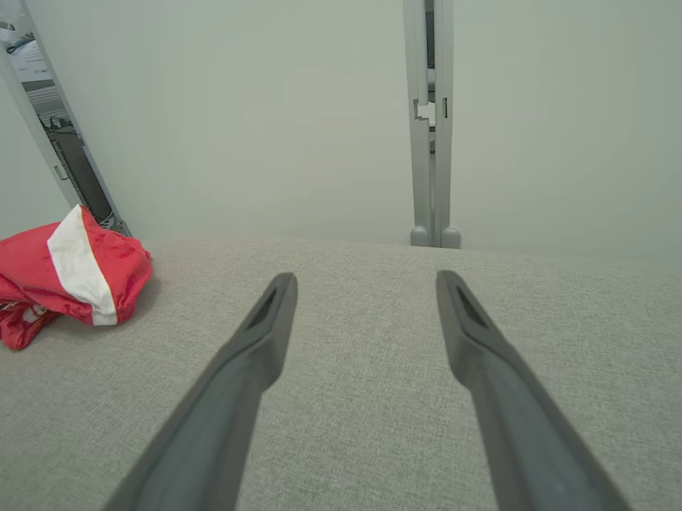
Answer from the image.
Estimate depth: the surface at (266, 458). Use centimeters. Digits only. 22.2
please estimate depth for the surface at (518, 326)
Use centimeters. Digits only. 28.4
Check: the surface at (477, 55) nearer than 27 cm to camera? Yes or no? No
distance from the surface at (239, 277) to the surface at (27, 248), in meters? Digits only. 0.217
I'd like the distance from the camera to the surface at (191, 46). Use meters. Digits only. 0.768
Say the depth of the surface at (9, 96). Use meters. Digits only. 0.729
